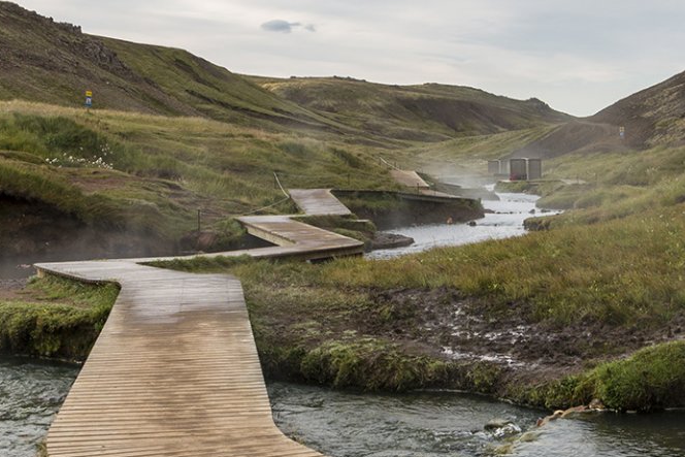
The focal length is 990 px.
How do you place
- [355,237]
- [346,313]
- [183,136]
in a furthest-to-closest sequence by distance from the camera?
[183,136]
[355,237]
[346,313]

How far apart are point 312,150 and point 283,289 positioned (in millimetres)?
35999

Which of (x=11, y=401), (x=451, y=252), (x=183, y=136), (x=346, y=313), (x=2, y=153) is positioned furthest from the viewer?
(x=183, y=136)

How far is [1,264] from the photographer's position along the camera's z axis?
30.8 m

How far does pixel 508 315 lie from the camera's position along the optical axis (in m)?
17.9

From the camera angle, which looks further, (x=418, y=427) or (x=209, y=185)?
(x=209, y=185)

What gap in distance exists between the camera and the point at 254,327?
705 inches

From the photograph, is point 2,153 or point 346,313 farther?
point 2,153

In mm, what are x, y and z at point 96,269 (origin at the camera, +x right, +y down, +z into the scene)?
(-5677, 973, 23646)

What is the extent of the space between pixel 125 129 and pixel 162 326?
34.9 metres

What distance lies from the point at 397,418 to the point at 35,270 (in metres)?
17.4

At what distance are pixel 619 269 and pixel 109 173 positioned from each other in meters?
25.1

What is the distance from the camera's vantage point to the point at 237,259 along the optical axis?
84.4 feet

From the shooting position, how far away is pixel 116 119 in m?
54.7

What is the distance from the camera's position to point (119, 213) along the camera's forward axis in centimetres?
3356

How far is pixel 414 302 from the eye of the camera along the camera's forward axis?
19.5m

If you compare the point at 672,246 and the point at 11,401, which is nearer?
the point at 11,401

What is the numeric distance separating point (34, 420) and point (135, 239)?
18.8 meters

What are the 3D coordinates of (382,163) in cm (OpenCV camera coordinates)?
(286, -453, 6985)

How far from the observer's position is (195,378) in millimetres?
12844

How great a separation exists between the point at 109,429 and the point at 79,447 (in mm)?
671

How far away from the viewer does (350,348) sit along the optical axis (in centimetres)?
1627

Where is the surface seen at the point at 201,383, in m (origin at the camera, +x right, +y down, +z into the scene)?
(-1.74, 1.94, 12.58)
